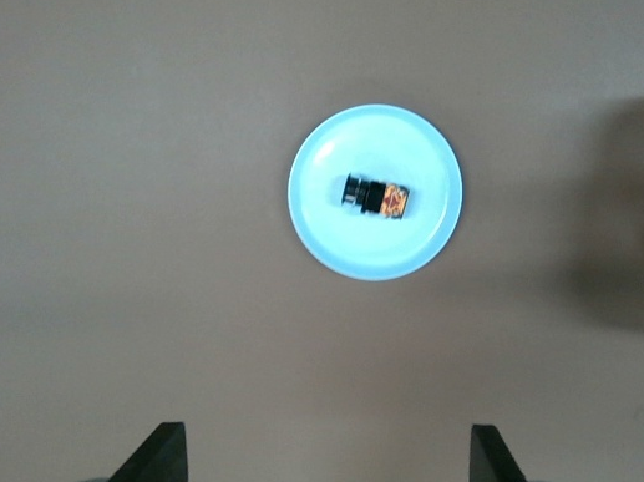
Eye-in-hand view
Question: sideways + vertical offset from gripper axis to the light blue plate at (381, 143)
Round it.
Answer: right by 3 cm / up by 16 cm

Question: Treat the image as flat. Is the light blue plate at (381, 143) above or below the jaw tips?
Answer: above

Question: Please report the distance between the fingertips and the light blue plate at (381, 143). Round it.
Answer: approx. 40 cm

